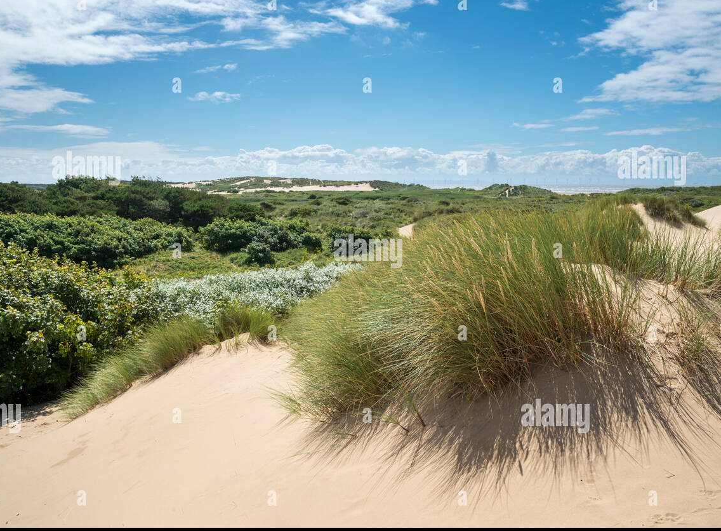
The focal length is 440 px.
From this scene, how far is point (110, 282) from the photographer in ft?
31.4

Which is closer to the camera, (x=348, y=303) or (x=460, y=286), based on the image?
(x=460, y=286)

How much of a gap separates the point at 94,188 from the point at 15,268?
32.3 m

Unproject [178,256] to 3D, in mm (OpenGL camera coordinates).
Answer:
(-8971, 405, -21614)

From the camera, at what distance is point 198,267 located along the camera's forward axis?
20.2 m

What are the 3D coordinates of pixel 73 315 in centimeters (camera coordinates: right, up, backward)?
(-525, -92, -804)

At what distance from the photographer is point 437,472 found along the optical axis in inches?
116

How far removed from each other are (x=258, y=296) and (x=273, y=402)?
14.3 ft

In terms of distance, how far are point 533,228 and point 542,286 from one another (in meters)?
1.19

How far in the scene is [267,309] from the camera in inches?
353

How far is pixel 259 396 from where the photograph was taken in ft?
18.2

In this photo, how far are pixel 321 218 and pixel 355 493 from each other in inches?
1200

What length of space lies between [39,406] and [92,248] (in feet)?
50.0

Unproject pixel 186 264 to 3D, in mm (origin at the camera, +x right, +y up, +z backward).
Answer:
(-8190, 29, -20648)

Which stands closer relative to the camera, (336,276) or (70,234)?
(336,276)

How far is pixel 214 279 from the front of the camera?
11384 mm

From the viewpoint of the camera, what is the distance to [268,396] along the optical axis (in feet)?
17.9

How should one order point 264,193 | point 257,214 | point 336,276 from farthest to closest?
point 264,193 > point 257,214 > point 336,276

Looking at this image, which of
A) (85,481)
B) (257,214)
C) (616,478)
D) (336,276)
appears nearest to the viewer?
(616,478)

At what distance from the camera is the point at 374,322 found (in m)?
4.02

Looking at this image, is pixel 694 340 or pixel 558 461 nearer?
pixel 558 461

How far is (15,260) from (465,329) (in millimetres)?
9056

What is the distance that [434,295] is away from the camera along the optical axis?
3653 millimetres
